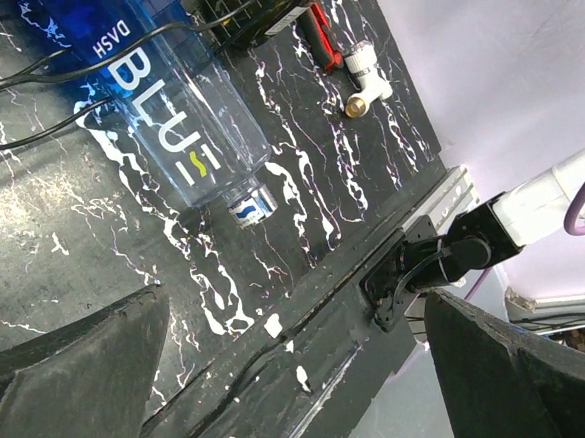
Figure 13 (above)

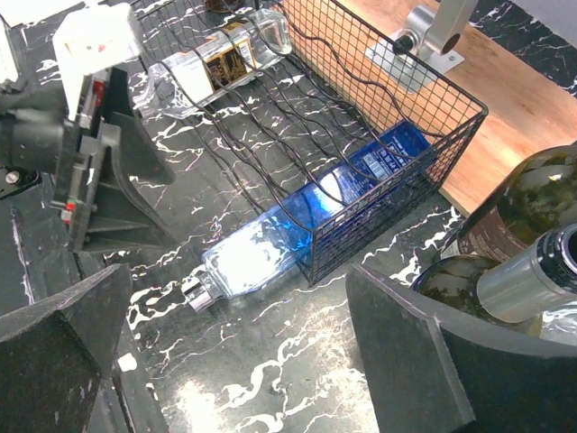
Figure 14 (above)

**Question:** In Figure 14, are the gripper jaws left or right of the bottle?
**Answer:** left

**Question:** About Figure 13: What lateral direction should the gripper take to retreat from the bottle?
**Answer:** right

